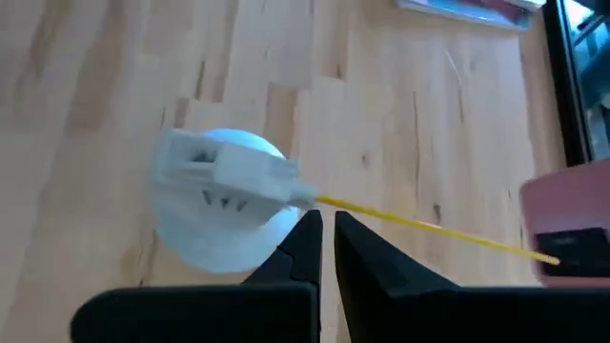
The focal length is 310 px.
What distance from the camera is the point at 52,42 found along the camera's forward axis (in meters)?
0.289

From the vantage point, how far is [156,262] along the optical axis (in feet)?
0.871

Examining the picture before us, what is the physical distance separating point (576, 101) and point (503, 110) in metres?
0.113

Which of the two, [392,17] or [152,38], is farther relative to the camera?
[392,17]

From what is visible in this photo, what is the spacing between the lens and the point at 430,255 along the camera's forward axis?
1.083ft

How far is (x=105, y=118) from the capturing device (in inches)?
11.17

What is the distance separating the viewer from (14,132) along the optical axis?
0.263 metres

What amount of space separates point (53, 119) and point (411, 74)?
1.251 ft

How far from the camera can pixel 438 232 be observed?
33.8 centimetres

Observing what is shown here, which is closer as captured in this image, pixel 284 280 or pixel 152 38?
pixel 284 280

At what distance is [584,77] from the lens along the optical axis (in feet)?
1.413

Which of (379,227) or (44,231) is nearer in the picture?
(44,231)

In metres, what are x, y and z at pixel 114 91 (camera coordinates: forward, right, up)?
(0.291, -0.182, 0.075)

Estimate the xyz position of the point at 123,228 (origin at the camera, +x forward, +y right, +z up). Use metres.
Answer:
(0.266, -0.158, -0.050)

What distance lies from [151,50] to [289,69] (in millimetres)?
142

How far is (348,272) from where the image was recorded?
8.1cm

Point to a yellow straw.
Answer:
(430, 227)

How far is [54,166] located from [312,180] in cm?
23.1
